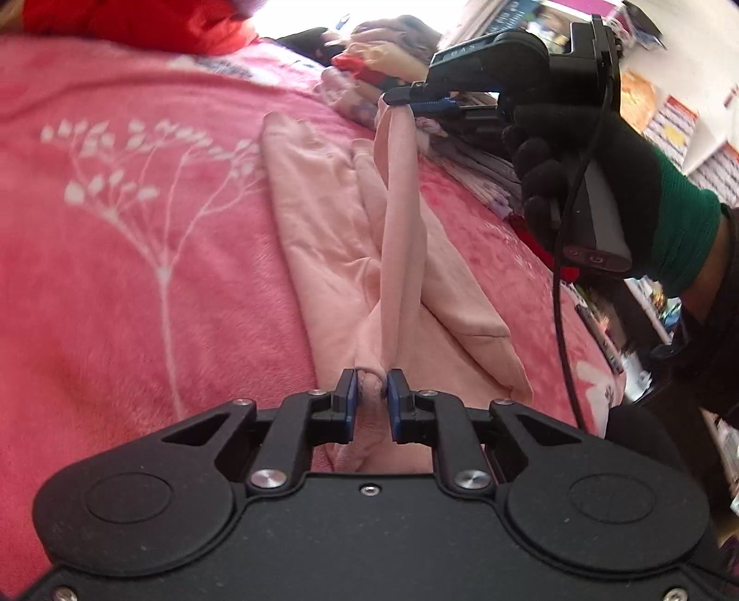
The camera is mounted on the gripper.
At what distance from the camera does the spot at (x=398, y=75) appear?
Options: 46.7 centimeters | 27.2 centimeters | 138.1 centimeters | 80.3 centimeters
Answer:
46.7 centimeters
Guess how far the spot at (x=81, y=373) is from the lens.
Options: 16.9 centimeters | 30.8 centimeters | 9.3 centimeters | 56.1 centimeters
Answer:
9.3 centimeters
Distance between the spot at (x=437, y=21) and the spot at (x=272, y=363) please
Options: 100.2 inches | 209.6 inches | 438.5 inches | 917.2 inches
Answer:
100.2 inches
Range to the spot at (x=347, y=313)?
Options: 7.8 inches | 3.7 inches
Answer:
7.8 inches
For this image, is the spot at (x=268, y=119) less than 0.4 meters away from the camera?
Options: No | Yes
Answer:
Yes
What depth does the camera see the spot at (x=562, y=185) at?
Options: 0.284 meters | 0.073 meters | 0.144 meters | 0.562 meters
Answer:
0.144 meters
